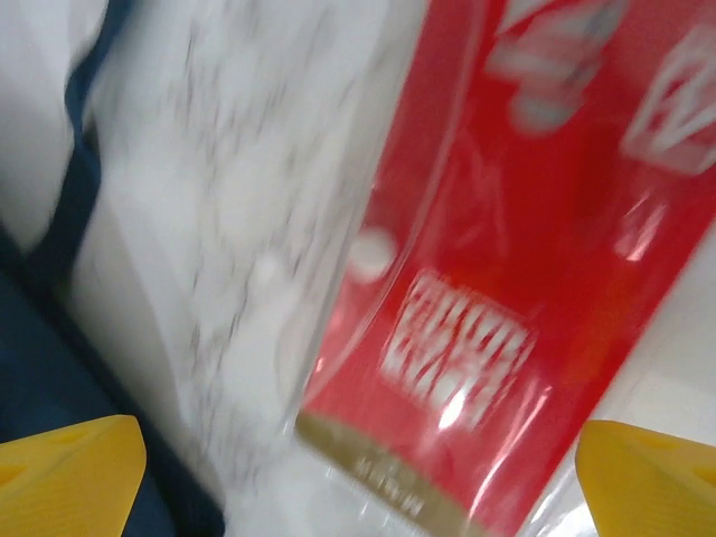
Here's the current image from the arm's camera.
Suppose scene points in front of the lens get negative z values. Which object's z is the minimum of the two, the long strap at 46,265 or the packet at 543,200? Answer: the long strap
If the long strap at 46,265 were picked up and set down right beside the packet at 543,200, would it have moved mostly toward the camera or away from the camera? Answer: toward the camera
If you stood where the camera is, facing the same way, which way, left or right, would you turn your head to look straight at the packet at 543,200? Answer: right
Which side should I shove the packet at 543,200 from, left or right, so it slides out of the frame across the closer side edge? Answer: left
